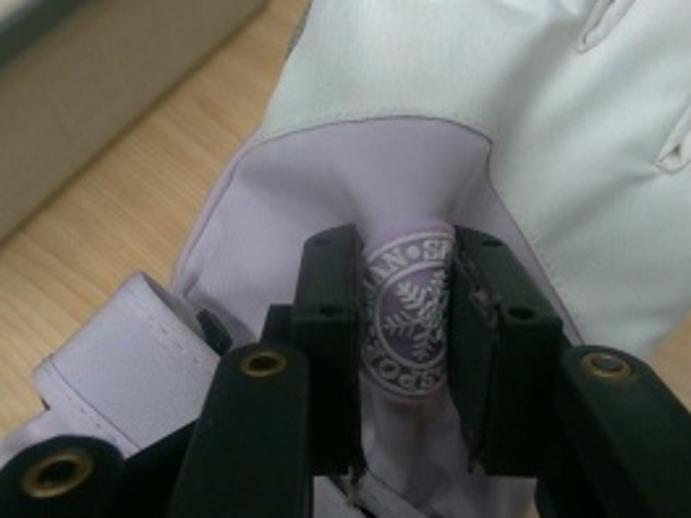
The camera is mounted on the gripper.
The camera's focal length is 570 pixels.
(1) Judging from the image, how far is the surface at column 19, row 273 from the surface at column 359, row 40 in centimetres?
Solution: 21.5
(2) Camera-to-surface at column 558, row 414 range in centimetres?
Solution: 7.1
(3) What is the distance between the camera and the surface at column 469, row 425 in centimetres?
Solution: 8.1
